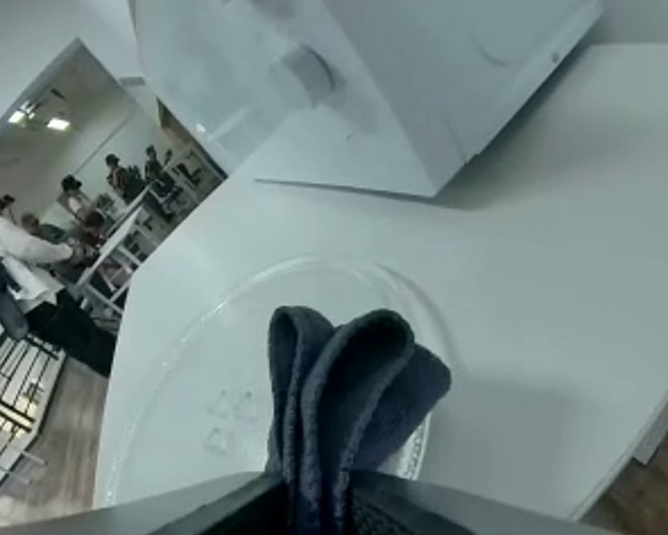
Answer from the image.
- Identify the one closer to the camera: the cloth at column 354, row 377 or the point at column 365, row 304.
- the cloth at column 354, row 377
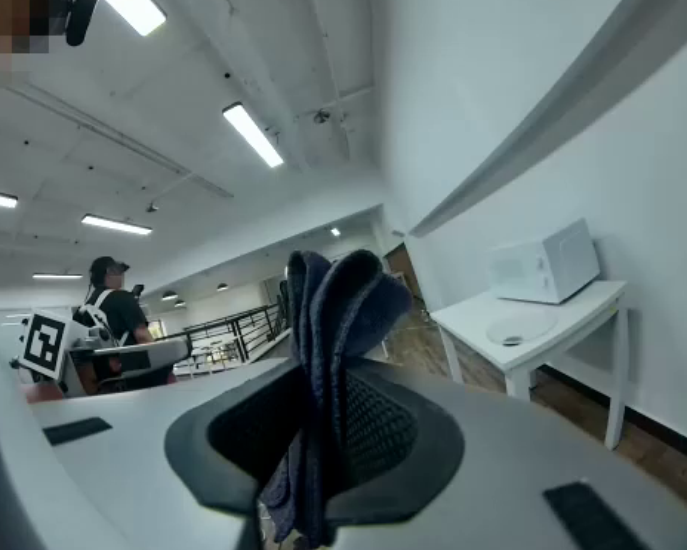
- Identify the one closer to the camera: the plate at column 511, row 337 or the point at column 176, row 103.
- the plate at column 511, row 337
